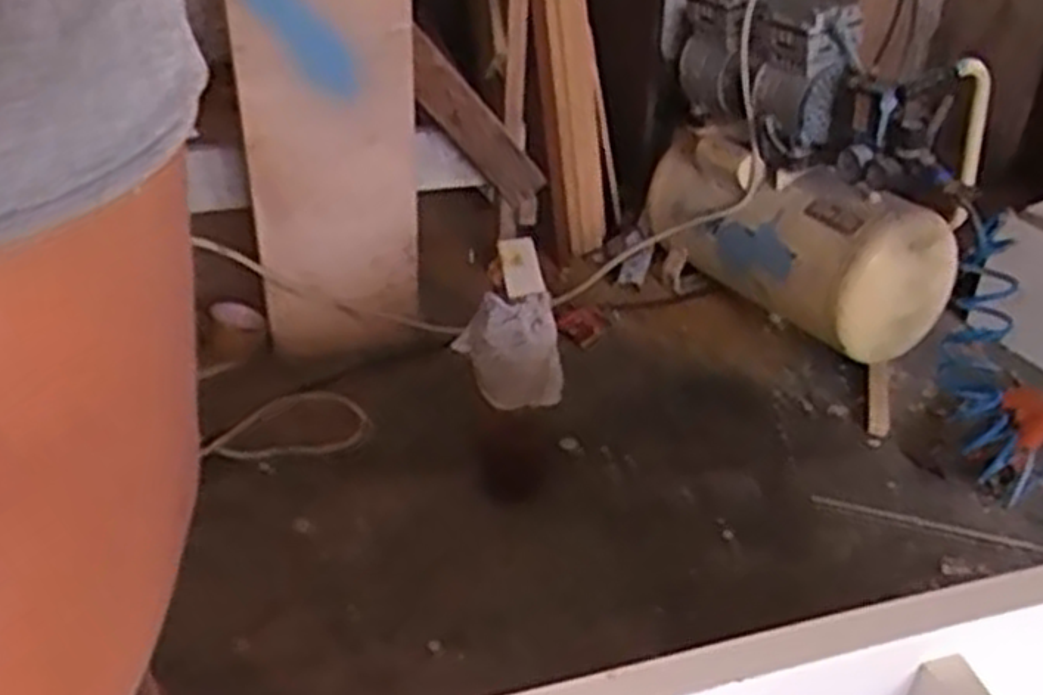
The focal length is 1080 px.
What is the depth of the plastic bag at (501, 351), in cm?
126.4
